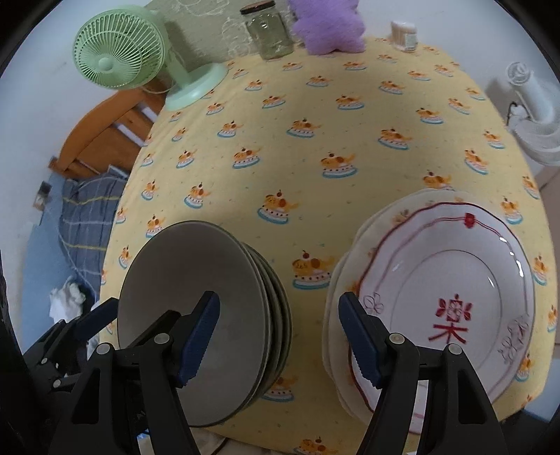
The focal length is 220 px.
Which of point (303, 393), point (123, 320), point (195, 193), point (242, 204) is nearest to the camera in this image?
point (123, 320)

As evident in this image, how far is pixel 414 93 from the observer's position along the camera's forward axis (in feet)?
0.712

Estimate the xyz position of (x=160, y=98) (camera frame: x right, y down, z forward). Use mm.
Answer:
(-348, -420, 466)

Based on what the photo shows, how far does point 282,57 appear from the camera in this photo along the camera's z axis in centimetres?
33.1

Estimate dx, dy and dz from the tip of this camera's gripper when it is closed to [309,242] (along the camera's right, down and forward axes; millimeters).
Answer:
(28, -35, 73)

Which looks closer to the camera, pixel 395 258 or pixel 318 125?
pixel 395 258

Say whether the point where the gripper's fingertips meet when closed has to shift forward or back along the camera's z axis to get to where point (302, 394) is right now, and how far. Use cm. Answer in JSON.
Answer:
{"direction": "forward", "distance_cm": 2.9}

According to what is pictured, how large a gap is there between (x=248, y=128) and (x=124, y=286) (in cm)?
25.5

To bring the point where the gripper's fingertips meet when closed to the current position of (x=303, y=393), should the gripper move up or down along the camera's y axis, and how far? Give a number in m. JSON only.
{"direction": "down", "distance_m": 0.103}

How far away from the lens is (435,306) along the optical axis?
12.9 centimetres

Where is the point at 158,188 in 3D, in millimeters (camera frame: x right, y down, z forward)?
(-192, -83, 301)

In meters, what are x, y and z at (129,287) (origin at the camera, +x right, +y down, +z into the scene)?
(-0.113, 0.036, 0.133)

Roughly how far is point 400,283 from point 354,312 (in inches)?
2.78

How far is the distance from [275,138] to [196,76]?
0.338 m

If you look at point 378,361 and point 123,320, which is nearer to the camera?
point 378,361

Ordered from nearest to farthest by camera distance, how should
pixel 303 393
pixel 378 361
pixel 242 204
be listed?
pixel 378 361 → pixel 303 393 → pixel 242 204

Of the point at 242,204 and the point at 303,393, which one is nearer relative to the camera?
the point at 303,393

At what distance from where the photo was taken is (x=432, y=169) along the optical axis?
183 mm

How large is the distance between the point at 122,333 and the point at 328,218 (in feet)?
0.678

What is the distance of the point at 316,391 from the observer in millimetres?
156

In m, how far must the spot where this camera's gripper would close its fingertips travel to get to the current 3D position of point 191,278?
0.060

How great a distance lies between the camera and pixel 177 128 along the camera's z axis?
34.1 cm

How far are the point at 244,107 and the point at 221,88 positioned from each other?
11.7 centimetres

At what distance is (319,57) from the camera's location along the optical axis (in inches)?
11.73

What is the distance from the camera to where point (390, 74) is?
240 mm

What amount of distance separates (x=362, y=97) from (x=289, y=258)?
24.7 centimetres

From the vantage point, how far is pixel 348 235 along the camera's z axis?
0.193 m
